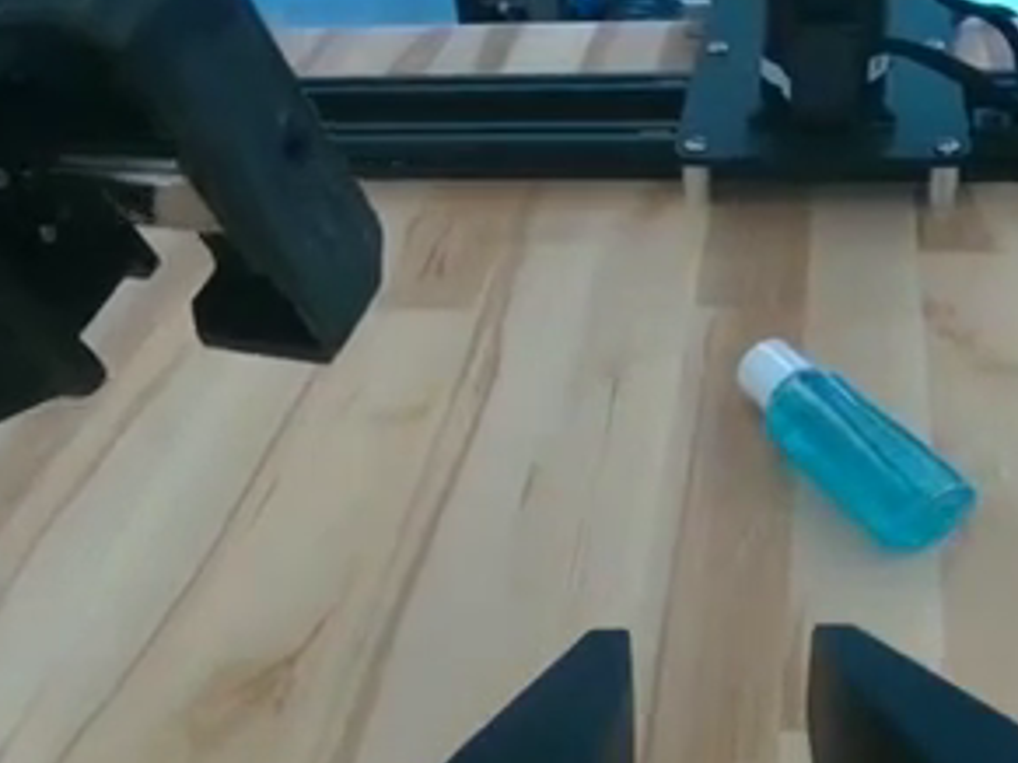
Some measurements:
The breadth of the small blue tube @ x=904, y=495 is about 30 mm.
In the real scene, the small blue tube @ x=904, y=495 and the cap @ x=771, y=362 are separated by 71 mm, point to point.
